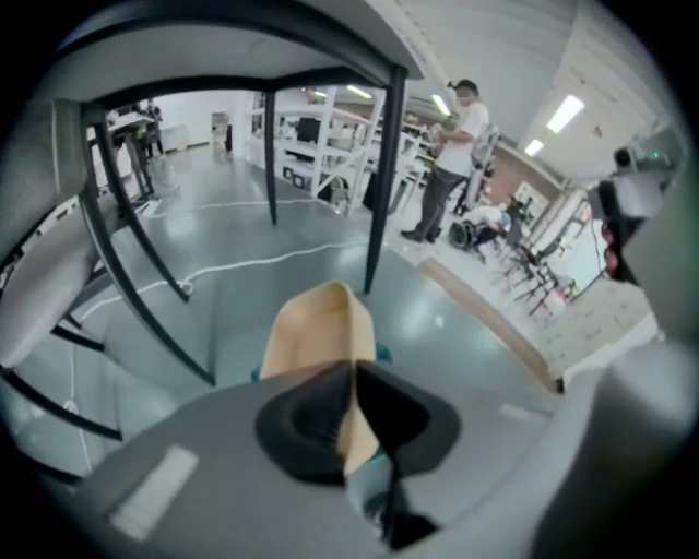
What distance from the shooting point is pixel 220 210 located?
0.88 m

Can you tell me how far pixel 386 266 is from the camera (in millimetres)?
863

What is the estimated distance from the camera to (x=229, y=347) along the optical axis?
1.371 ft

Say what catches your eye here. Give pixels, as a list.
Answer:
- tan container [316,332]

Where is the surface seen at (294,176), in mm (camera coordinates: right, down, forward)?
(-605, -1130, 1554)

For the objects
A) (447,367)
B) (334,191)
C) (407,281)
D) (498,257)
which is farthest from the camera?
(498,257)

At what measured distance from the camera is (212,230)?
28.82 inches

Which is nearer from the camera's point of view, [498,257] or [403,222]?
[403,222]

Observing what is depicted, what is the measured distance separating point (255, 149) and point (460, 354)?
3.10 metres

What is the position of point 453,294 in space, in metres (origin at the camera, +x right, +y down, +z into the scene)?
(0.765, 0.102, 1.100)

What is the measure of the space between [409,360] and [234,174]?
7.333 feet

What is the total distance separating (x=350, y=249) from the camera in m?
0.89

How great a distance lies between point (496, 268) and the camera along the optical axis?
211.5cm

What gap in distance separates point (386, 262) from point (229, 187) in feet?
4.81

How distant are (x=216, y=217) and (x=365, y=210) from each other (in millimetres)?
1708

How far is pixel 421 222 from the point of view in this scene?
163.0cm

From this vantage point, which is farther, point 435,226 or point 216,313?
point 435,226

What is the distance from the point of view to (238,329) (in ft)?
1.52
